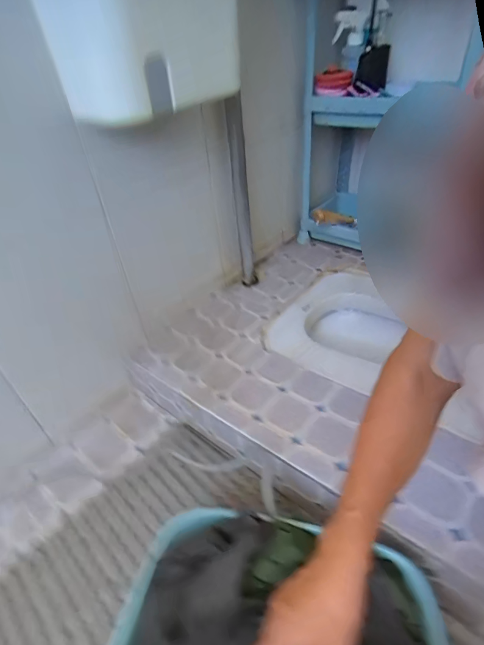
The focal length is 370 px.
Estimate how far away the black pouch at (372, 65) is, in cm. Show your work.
Endpoints: (382, 44), (376, 91)
Physical size ≈ 11.2 cm
Size in the image = √((382 − 376)² + (91 − 44)²) = 47 px
Depth = focal length × physical size / size in the image = 370 × 11.2 / 47 = 88.2 cm
